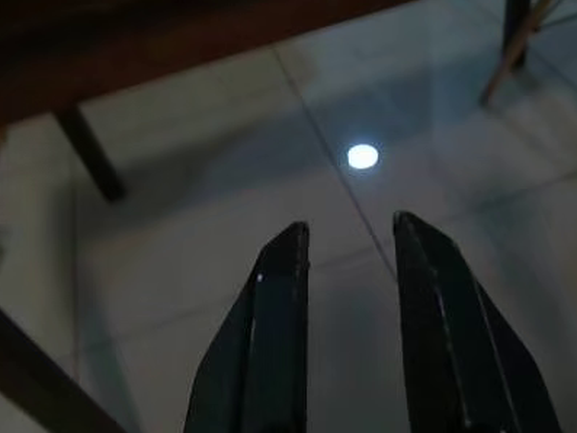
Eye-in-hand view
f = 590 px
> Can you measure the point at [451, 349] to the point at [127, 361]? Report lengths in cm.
Around 100.2 cm, point to point.
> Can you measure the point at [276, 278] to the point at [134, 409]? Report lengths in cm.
Around 94.1 cm, point to point.
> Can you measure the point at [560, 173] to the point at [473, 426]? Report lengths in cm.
Around 115.5 cm, point to point.
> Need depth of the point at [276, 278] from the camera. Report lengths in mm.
About 90 mm from the camera.
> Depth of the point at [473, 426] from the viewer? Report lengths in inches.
Roughly 2.7 in.
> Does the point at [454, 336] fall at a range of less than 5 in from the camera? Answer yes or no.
Yes
